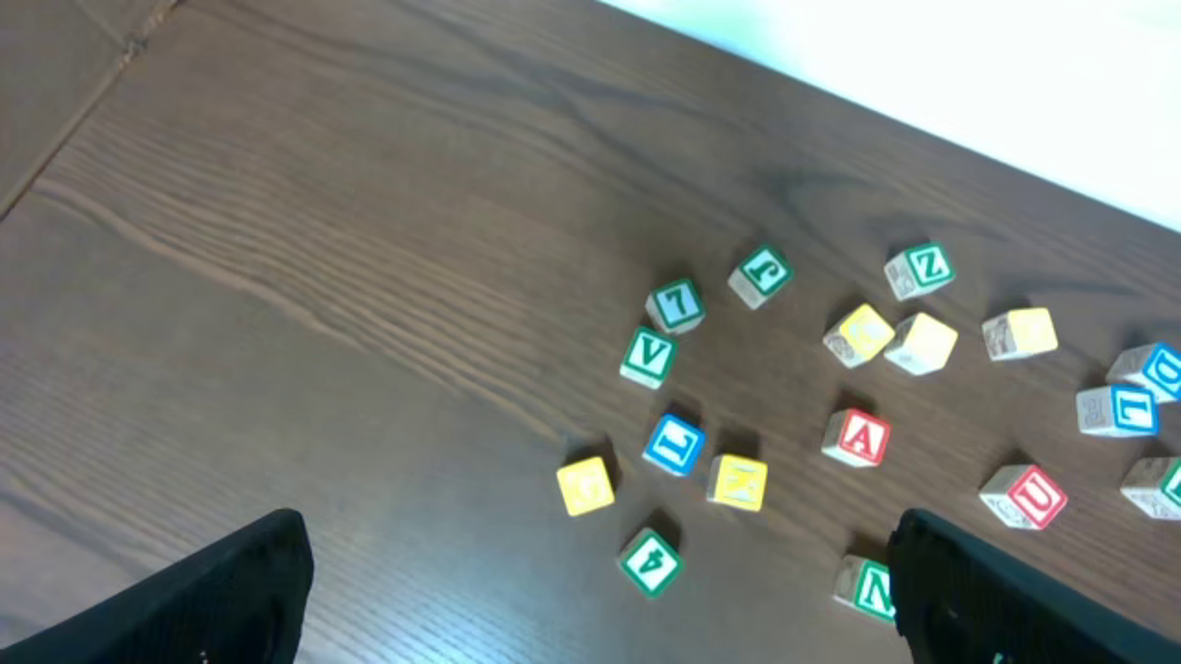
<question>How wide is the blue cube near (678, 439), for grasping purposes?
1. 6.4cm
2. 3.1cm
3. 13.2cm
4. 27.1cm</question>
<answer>2. 3.1cm</answer>
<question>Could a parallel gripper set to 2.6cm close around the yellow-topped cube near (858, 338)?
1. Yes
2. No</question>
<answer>2. No</answer>
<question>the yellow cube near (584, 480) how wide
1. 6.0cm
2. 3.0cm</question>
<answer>2. 3.0cm</answer>
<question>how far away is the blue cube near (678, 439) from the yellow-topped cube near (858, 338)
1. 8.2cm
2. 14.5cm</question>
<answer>2. 14.5cm</answer>
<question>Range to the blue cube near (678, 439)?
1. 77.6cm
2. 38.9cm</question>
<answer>2. 38.9cm</answer>
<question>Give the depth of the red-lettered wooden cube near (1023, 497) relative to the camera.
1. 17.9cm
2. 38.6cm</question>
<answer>2. 38.6cm</answer>
